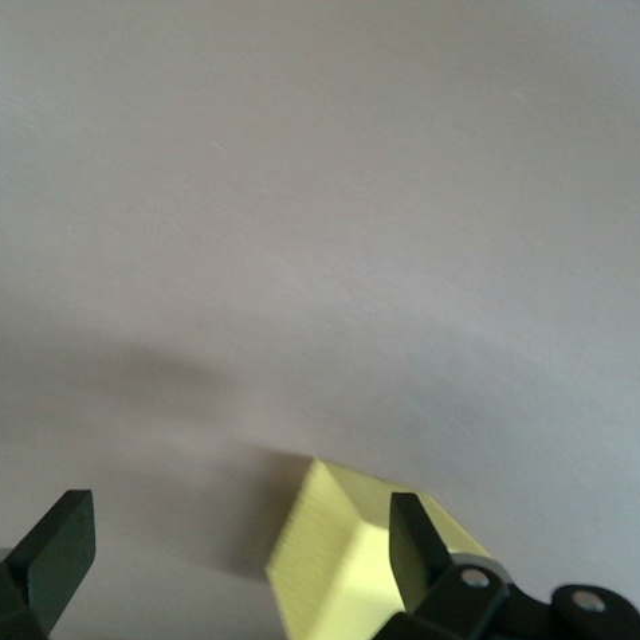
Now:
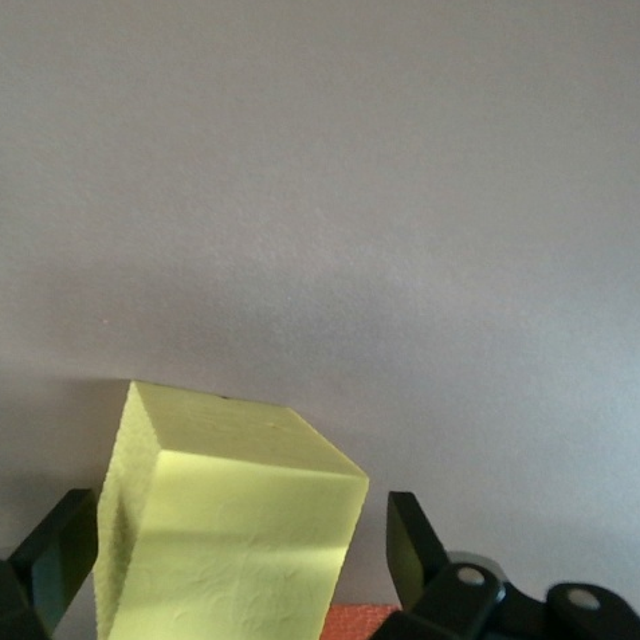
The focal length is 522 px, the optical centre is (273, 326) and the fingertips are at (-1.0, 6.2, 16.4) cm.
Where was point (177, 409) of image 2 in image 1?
[356, 490]
